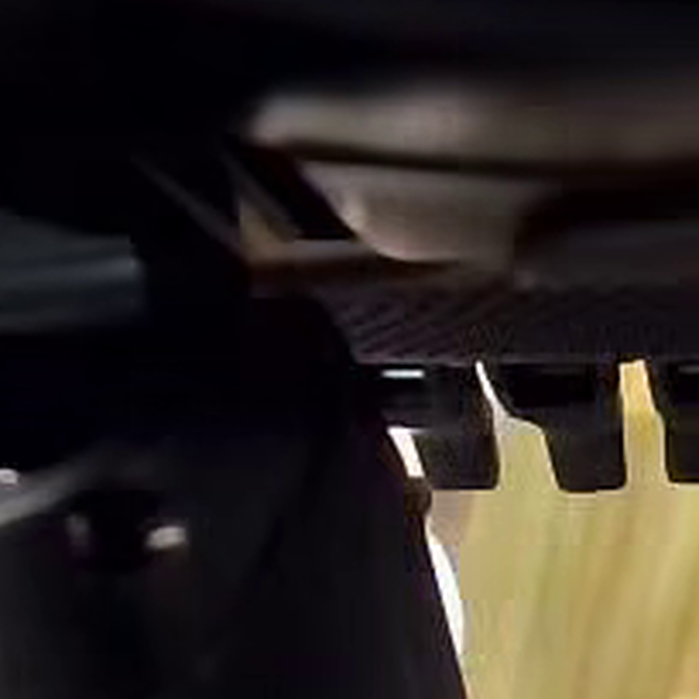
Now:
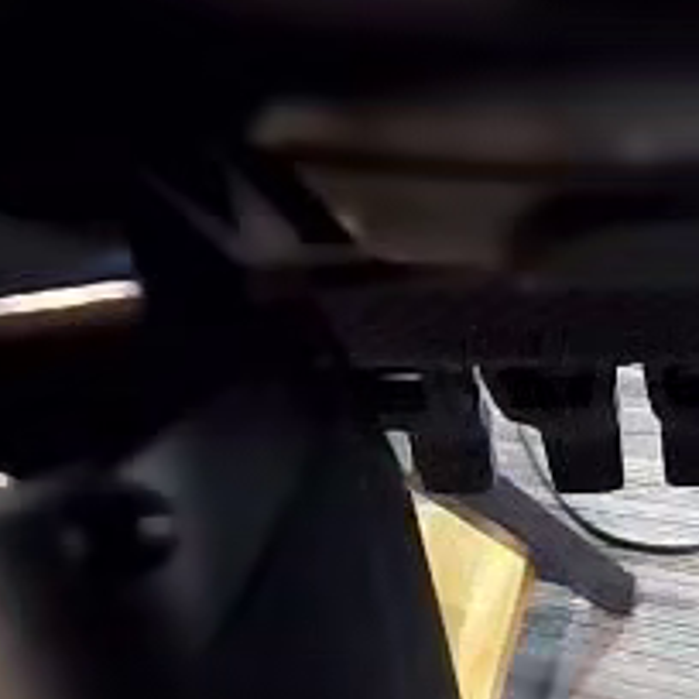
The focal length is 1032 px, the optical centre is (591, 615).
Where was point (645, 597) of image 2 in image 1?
out of view
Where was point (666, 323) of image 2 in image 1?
on the gripper
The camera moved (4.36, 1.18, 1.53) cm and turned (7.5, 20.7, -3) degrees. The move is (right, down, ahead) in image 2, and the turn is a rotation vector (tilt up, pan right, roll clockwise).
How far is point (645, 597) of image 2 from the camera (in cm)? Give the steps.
Match in image 1: out of view, so can't triangulate
Estimated depth: about 68.1 cm
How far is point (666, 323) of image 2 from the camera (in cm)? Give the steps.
Match in image 1: it moves with the camera, so can't triangulate
Estimated depth: about 6.5 cm
